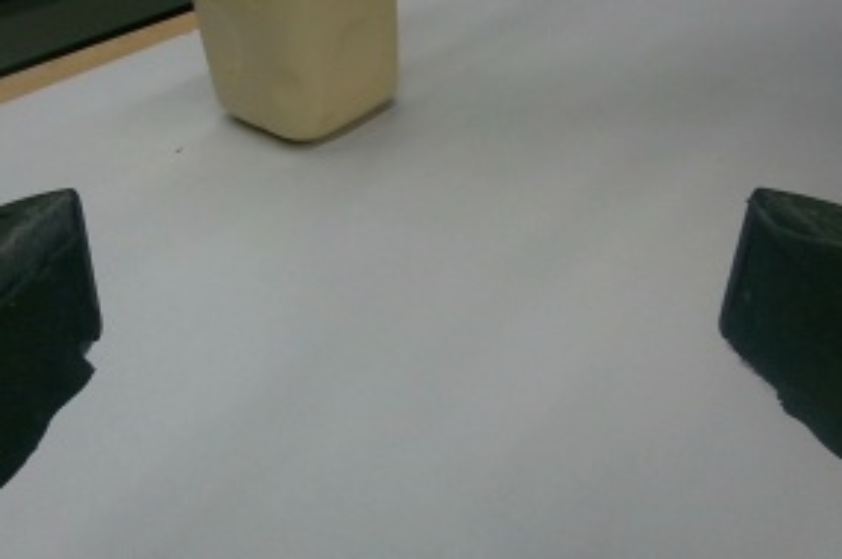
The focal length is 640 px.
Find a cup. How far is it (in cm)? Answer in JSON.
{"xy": [310, 22], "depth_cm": 28.3}
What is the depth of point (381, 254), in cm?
25.8
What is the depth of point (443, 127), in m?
0.339
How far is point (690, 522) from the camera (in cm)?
16.4
